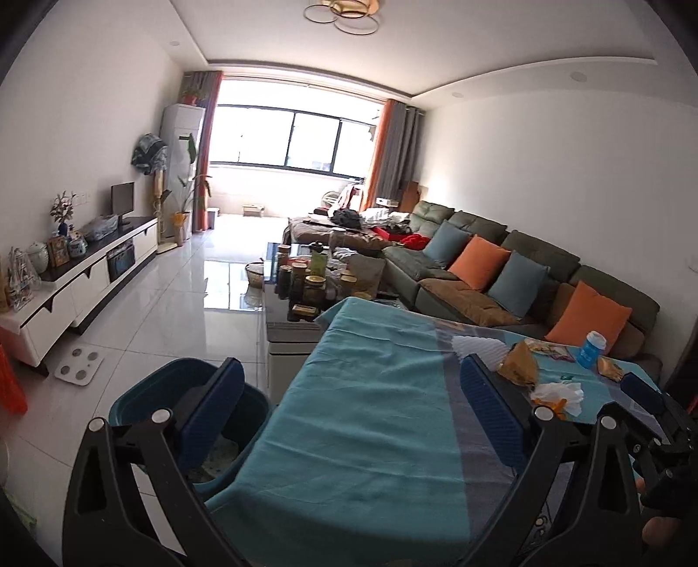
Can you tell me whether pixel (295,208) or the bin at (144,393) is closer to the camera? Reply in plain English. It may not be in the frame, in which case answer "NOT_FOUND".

It looks like the bin at (144,393) is nearer.

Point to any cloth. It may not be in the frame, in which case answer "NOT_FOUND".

(371,393)

